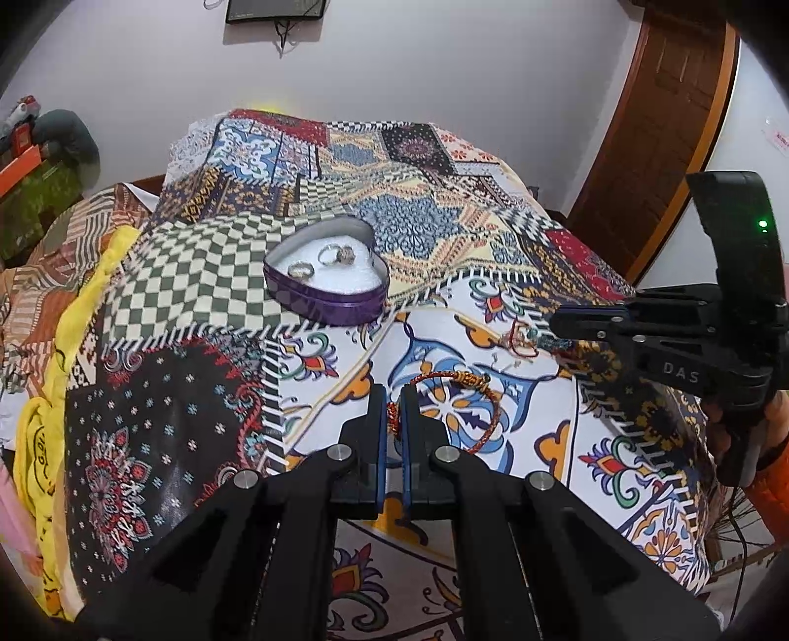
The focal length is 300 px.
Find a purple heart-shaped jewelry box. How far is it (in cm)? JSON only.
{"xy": [330, 308], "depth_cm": 21.8}
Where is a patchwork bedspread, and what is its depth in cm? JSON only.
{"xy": [196, 381], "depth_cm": 16.4}
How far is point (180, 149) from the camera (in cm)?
39.2
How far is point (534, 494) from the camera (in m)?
0.06
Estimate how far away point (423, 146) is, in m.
0.67
